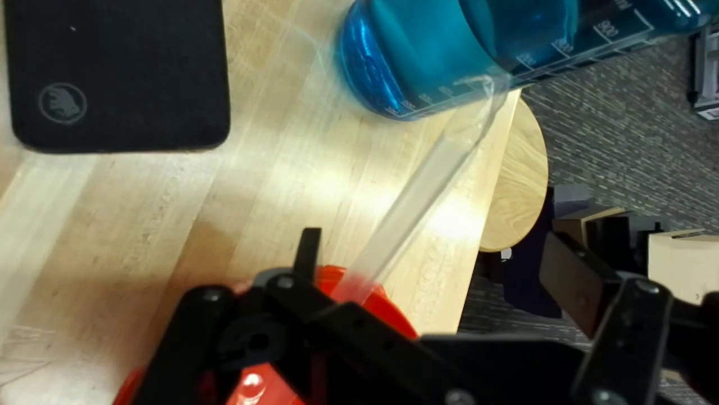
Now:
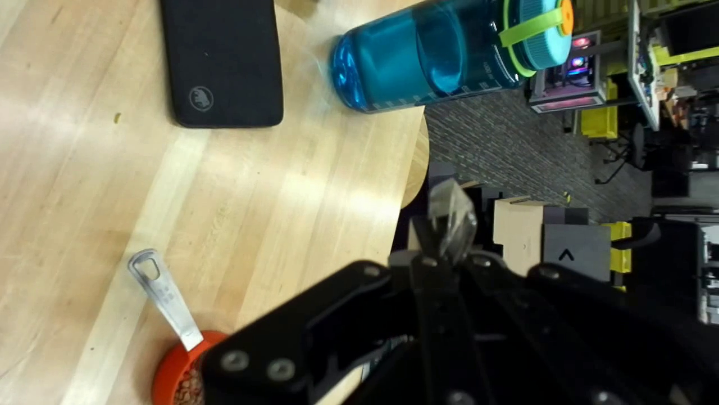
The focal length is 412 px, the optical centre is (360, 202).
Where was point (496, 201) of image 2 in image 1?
[651, 235]
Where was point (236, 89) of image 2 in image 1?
[136, 85]
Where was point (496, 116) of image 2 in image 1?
[648, 126]
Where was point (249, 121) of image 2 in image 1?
[159, 137]
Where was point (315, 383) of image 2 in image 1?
on the gripper
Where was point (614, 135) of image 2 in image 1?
out of view
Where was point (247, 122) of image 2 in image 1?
[157, 138]
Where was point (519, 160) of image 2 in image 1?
[682, 178]
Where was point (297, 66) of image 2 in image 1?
[275, 50]
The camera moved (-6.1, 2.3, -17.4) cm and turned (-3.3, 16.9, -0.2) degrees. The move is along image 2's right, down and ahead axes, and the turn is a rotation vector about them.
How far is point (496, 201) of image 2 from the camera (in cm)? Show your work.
Same point in image 1: (651, 235)
Lens distortion: small
Without the rotation = (651, 235) rotated by (3.3, -16.9, 0.2) degrees = (496, 209)
Disparity in y = 209 - 201 = 8 px, too small to triangulate
Depth ≈ 149.9 cm
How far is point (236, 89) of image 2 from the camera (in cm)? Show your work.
Same point in image 1: (136, 85)
Lens distortion: small
Without the rotation = (136, 85) rotated by (3.3, -16.9, 0.2) degrees = (-66, 24)
Disparity in x = -66 - 236 = -302 px
Pixels from centre = -66 - 360 = -426 px
Depth = (focal length · move right - pixels from centre · move ahead) / disparity = (412 · (-6.1) - (-426) · (-17.4)) / (-302) = (-2513.2 - 7412.4) / (-302) = -9925.6 / (-302) = 32.9 cm
